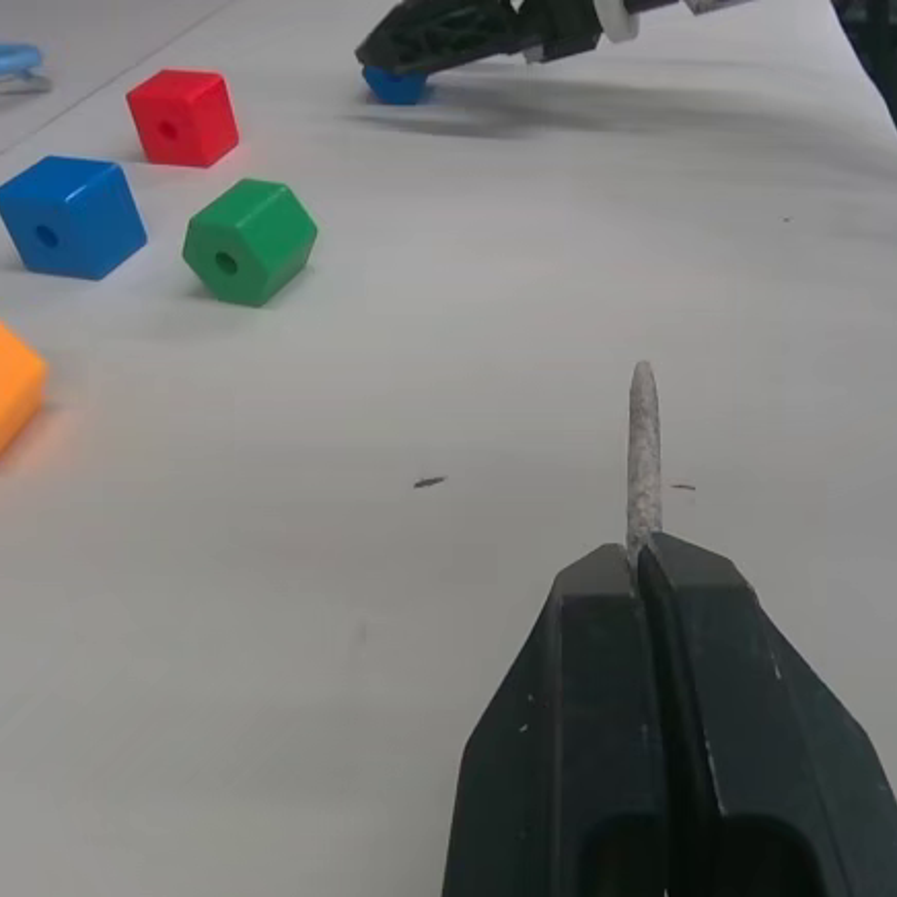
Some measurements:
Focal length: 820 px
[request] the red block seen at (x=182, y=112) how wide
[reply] 0.037 metres
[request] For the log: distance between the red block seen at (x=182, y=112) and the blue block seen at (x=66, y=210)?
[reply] 0.092 metres
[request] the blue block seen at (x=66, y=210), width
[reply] 0.040 metres
